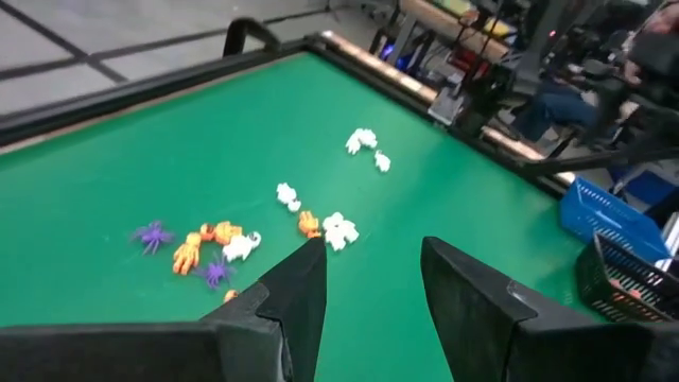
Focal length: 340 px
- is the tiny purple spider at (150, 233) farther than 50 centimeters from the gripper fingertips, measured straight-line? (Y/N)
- N.
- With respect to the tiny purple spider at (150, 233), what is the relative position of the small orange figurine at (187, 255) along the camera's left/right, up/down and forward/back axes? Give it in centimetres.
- 3.3 centimeters to the right / 1.7 centimeters down / 0.5 centimeters back.
